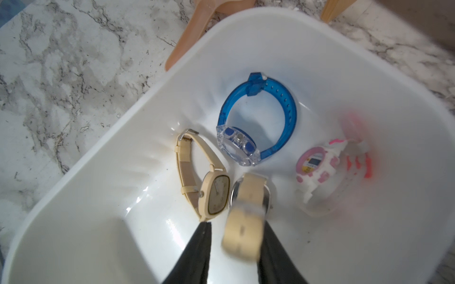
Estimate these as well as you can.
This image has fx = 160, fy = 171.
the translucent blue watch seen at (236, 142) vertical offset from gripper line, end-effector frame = Up: 0.034 m
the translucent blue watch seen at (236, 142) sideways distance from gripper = Right: 0.005 m
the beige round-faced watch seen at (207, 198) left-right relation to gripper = Left
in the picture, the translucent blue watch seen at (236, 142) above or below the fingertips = Above
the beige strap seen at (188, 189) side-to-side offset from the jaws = Left: 0.034 m
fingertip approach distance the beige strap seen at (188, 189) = 0.040 m
